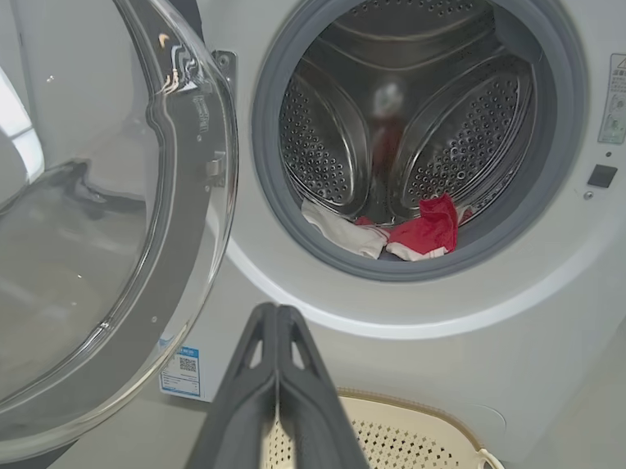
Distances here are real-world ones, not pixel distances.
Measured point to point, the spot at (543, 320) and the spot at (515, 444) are 0.24 meters apart.
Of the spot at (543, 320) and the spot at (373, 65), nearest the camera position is the spot at (543, 320).
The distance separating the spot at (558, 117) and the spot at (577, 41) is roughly 0.07 meters.
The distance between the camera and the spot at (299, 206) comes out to 0.50 meters.
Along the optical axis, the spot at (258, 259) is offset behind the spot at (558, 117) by 0.10 meters.
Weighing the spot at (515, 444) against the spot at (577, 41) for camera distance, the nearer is the spot at (577, 41).
